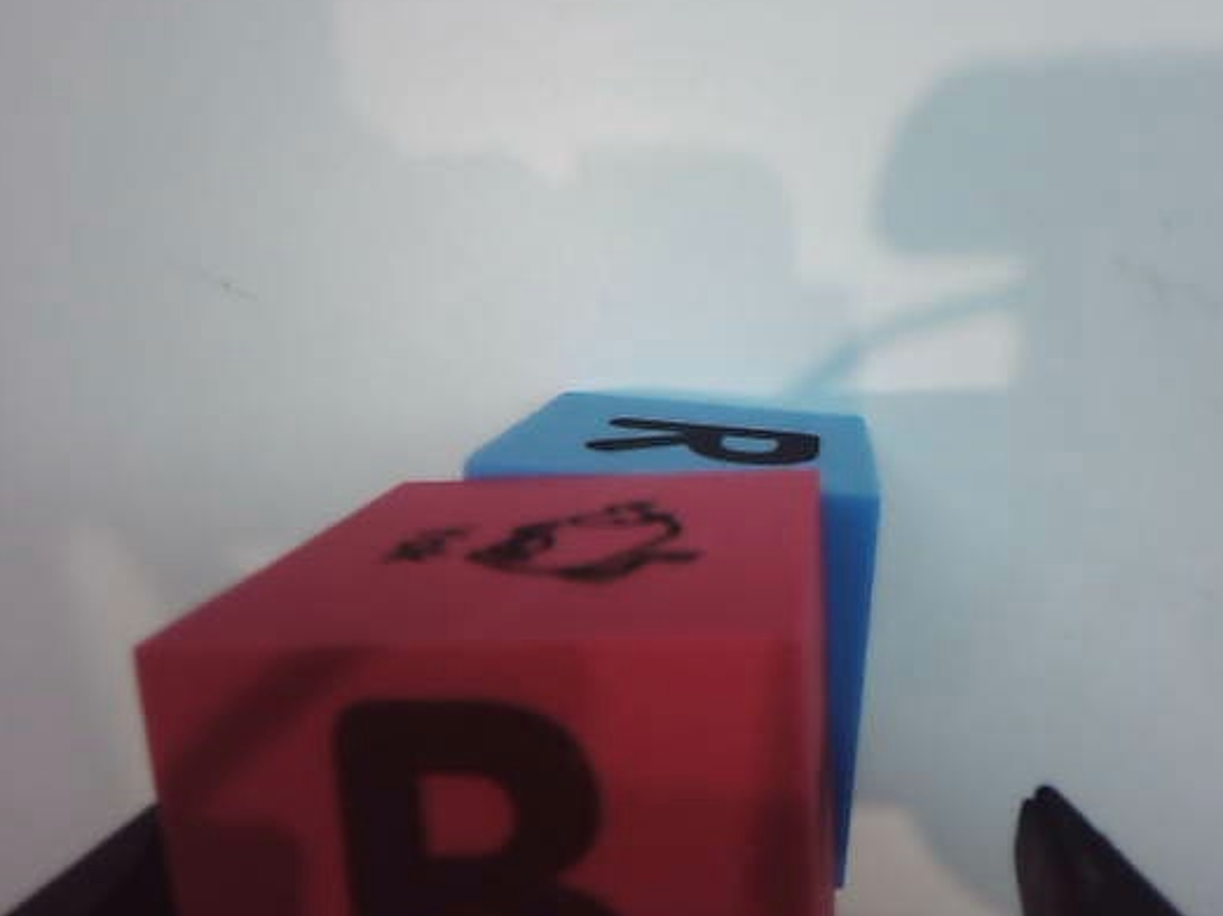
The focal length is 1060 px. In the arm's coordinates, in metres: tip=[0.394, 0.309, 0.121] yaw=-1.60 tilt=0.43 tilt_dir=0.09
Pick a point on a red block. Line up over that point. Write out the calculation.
Red block: pixel (502, 732)
Going straight down, the gripper lands at: (621, 825)
Offset right in the image ≈ -0.006 m
Offset up in the image ≈ 0.016 m
Image right, in the arm's axes = (cos(yaw), sin(yaw)) = (cos(-1.60), sin(-1.60)) = (-0.029, -1.000)
Image up, in the arm's axes = (-sin(yaw), cos(yaw)) = (1.000, -0.029)
Move = offset right * image right + offset up * image up = -0.006 * (-0.029, -1.000) + 0.016 * (1.000, -0.029) = (0.016, 0.006) m
New position = tip + move = (0.394, 0.309) + (0.016, 0.006) = (0.410, 0.315) m
Length of the move = sqrt(0.016^2 + 0.006^2) = 0.017 m
Already lined up (within 0.02 m)? 0.017 < 0.02, so yes
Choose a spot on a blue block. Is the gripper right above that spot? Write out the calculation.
Blue block: pixel (584, 432)
Going straight down, the gripper lands at: (621, 825)
Offset right in the image ≈ -0.015 m
Offset up in the image ≈ 0.028 m
Image right, in the arm's axes = (cos(yaw), sin(yaw)) = (cos(-1.60), sin(-1.60)) = (-0.029, -1.000)
Image up, in the arm's axes = (-sin(yaw), cos(yaw)) = (1.000, -0.029)
Move = offset right * image right + offset up * image up = -0.015 * (-0.029, -1.000) + 0.028 * (1.000, -0.029) = (0.028, 0.014) m
New position = tip + move = (0.394, 0.309) + (0.028, 0.014) = (0.422, 0.323) m
Length of the move = sqrt(0.028^2 + 0.014^2) = 0.031 m
Lined up (within 0.02 m)? 0.031 >= 0.02, so no
